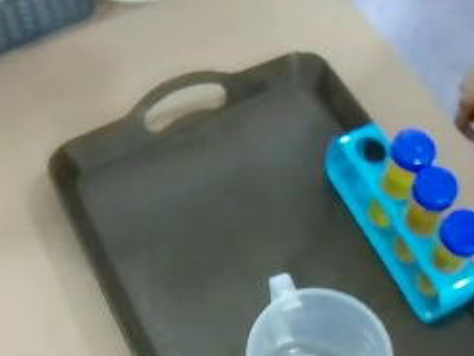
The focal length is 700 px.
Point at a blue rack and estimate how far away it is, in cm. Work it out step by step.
Position in the image: (358, 155)
Opposite edges: (343, 136), (458, 308)
Size in pixels = √((458 − 343)² + (308 − 136)²) = 207 px
Real size ≈ 17.4 cm
Distance = focal length × real size / size in pixels = 700 × 17.4 / 207 = 58.8 cm
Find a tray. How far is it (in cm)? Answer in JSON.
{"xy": [198, 207], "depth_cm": 61.9}
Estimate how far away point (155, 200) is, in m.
0.62
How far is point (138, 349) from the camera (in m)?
0.55
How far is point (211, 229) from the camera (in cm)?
61.1
